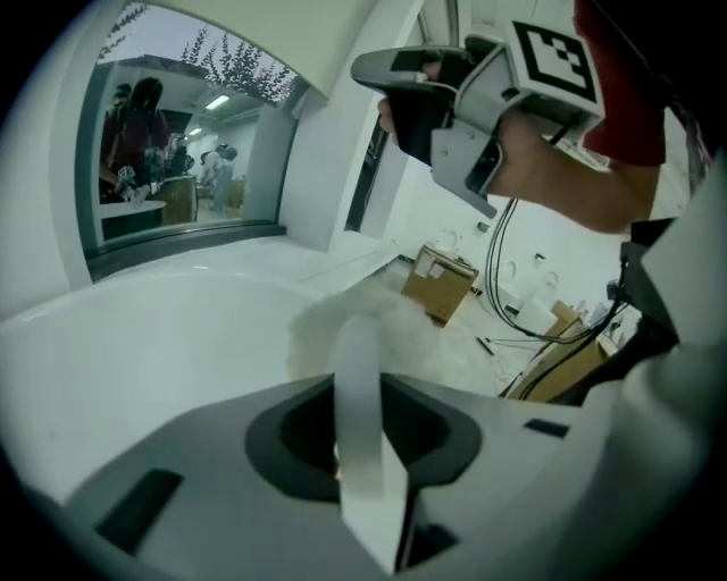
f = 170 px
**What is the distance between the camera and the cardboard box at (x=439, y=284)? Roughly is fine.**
Estimated at 4 ft.

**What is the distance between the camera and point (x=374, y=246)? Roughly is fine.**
Estimated at 4 ft.

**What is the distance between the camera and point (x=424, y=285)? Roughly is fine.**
Estimated at 4 ft.

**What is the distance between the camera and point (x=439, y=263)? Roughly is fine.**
Estimated at 4 ft.

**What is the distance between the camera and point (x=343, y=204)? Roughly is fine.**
Estimated at 2 ft.

